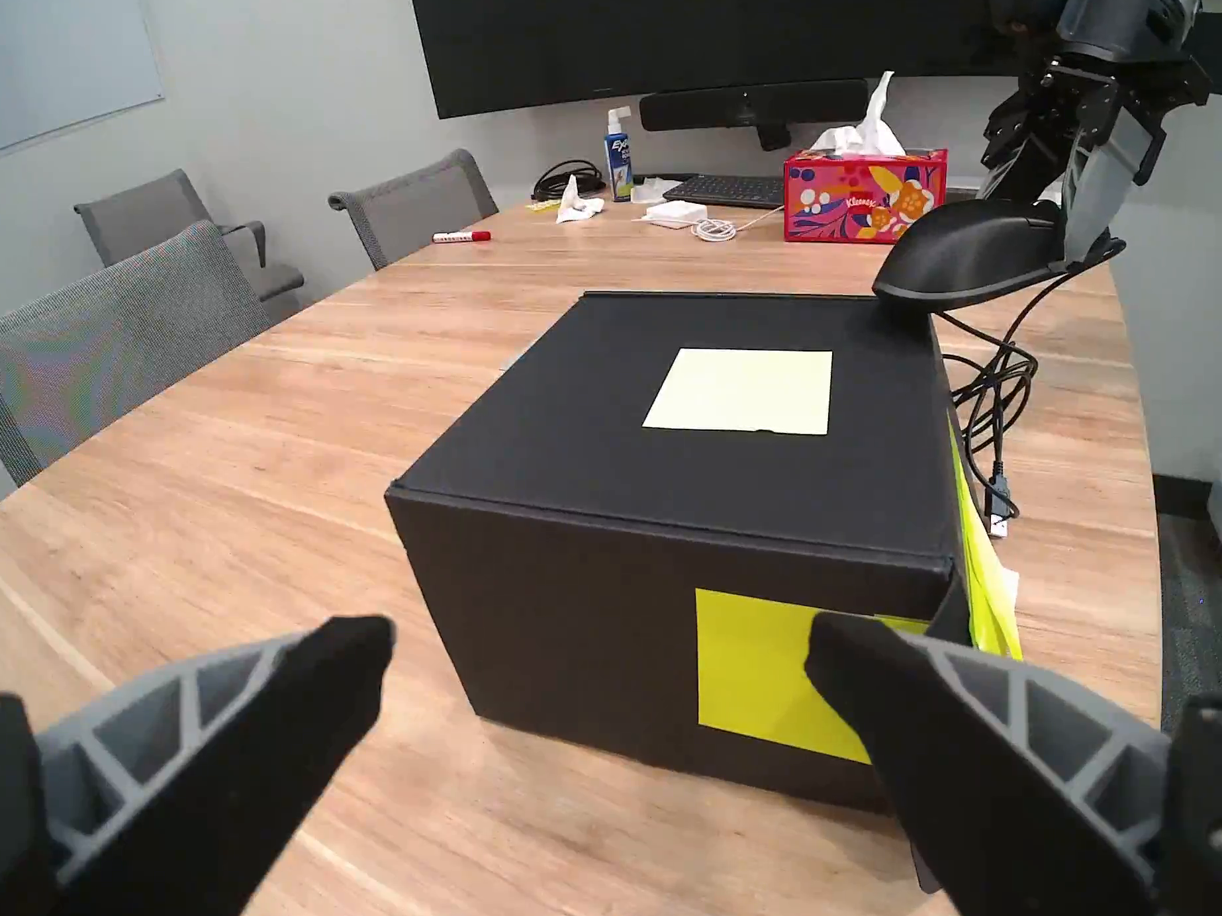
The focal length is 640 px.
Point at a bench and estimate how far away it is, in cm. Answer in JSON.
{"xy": [220, 535], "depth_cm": 52.0}
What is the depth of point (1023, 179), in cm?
32.9
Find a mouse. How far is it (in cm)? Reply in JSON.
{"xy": [964, 255], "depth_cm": 29.6}
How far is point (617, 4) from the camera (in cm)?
124.0
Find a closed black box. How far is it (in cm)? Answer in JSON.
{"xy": [678, 497], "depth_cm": 23.2}
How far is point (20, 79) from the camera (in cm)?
167.9
